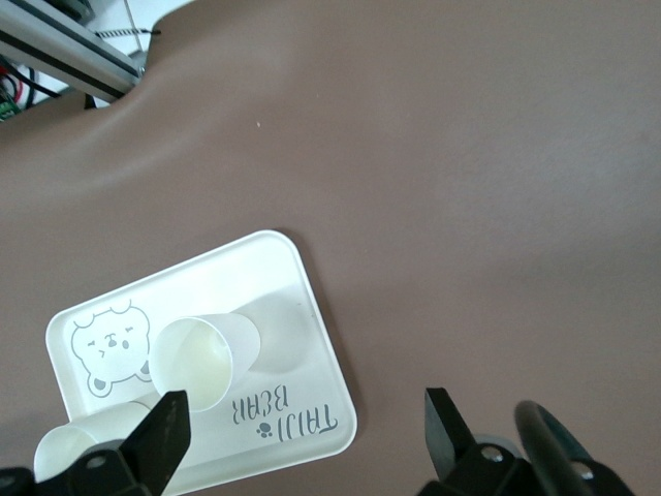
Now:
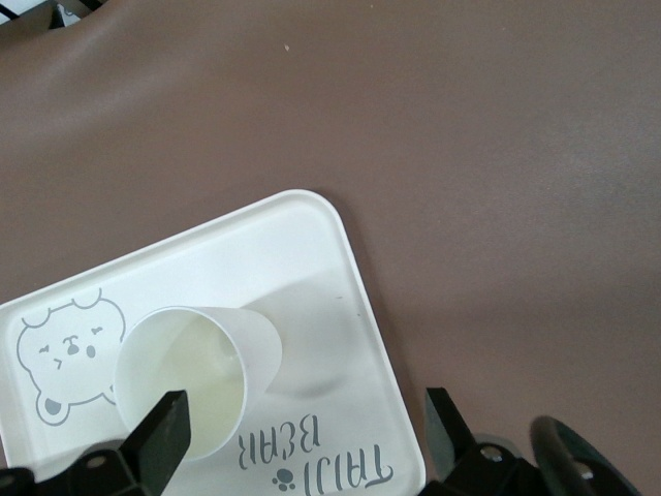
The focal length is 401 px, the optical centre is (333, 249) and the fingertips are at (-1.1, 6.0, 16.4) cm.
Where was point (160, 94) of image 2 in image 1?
[168, 158]
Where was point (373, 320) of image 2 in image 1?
[321, 320]
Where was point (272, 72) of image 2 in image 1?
[248, 143]
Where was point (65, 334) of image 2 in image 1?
[106, 332]
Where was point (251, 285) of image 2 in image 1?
[237, 296]
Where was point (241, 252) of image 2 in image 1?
[229, 273]
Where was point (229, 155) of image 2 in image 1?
[219, 203]
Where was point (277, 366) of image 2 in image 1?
[257, 352]
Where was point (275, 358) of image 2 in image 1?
[255, 347]
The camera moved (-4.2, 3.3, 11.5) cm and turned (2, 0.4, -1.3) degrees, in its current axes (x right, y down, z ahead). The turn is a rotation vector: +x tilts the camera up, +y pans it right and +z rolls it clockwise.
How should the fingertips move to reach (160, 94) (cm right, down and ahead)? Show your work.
In image 1: (168, 158)
Lens distortion: small
With the camera's turn undone = (168, 158) rotated by (-2, -0.4, 1.3) degrees = (168, 169)
Disparity in y = 169 - 94 = 75 px
Pixels from centre = 169 - 249 = -80 px
Depth = (focal length * move down - pixels from centre * move ahead) / disparity = (401 * 3.3 - (-80) * 11.5) / 75 = (1323.3 - (-920)) / 75 = 2243.3 / 75 = 29.9 cm
Right of the camera ≈ -13.0 cm
Down from the camera ≈ -11.7 cm
From the fingertips = (right, down, depth) - fingertips = (-13.0, -11.7, 29.9) - (-1.1, 6.0, 16.4) = (-11.9, -17.7, 13.5) cm
Would the fingertips close on that exact spot? no
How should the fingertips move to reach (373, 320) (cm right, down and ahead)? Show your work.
In image 1: (321, 320)
Lens distortion: small
With the camera's turn undone = (321, 320) rotated by (-2, -0.4, 1.3) degrees = (316, 334)
Disparity in x = 316 - 373 = -57 px
Pixels from centre = 316 - 333 = -17 px
Depth = (focal length * move right - pixels from centre * move ahead) / disparity = (401 * (-4.2) - (-17) * 11.5) / (-57) = (-1684.2 - (-195.5)) / (-57) = -1488.7 / (-57) = 26.1 cm
Right of the camera = (x - centre x) * depth / focal length = (373 - 333) * 26.1 / 401 = 2.6 cm
Down from the camera = (y - centre y) * depth / focal length = (320 - 249) * 26.1 / 401 = 4.6 cm
From the fingertips = (right, down, depth) - fingertips = (2.6, 4.6, 26.1) - (-1.1, 6.0, 16.4) = (3.7, -1.4, 9.7) cm
Would the fingertips close on that exact spot? no
